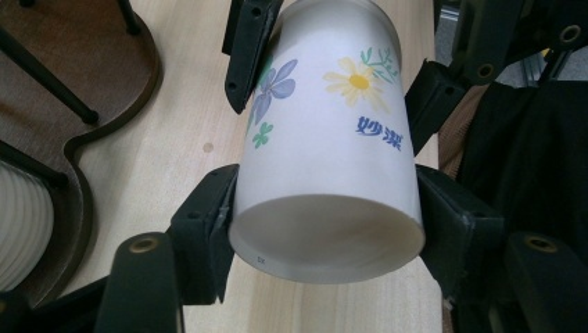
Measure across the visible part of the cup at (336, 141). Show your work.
Real size ≈ 4.3 cm
Edge pixels: (246, 141), (409, 141)
Size in pixels = 409 - 246 = 163 px
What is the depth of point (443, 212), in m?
0.069
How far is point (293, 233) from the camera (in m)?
0.074
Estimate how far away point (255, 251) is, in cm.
8.1
